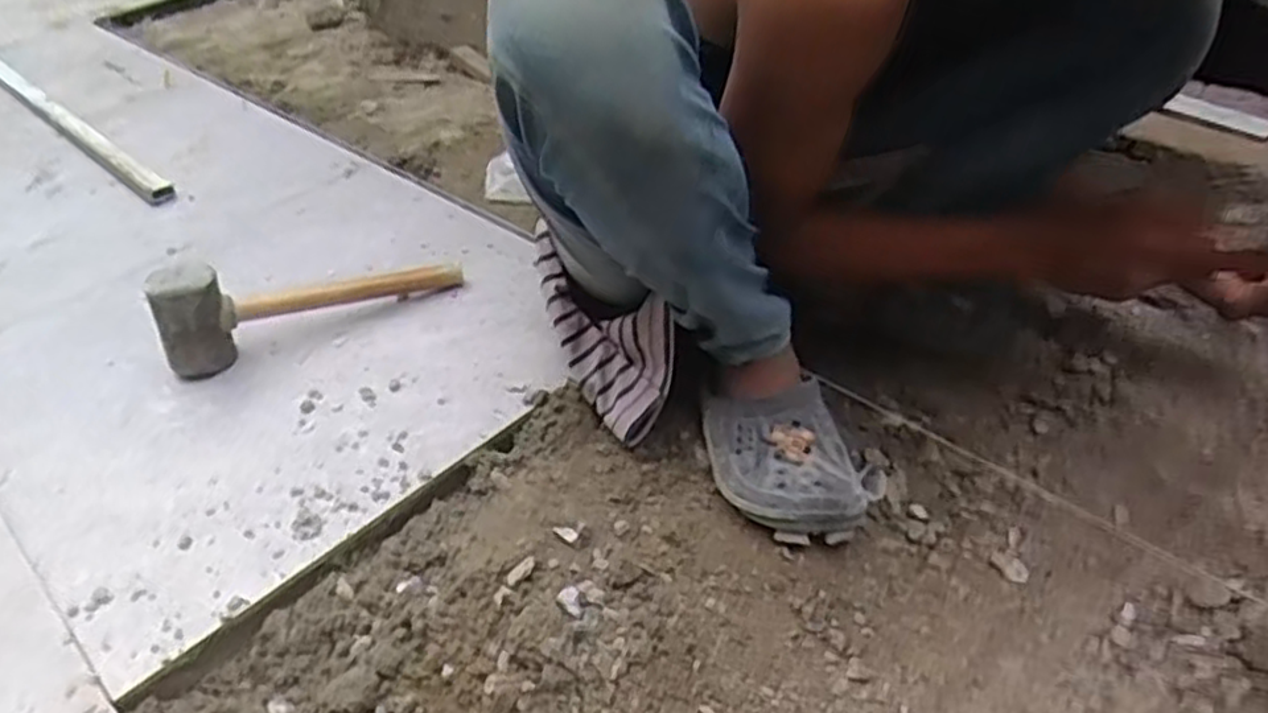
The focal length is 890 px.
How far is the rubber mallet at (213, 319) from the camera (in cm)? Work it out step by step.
Opposite edges: (172, 370), (458, 266)
Actual span ≈ 32.1 cm
Span in pixels = sqrt((458 - 172)^2 + (370 - 266)^2) = 304 px
Distance from the camera = focal length * actual span / span in pixels = 890 * 32.1 / 304 = 94.0 cm
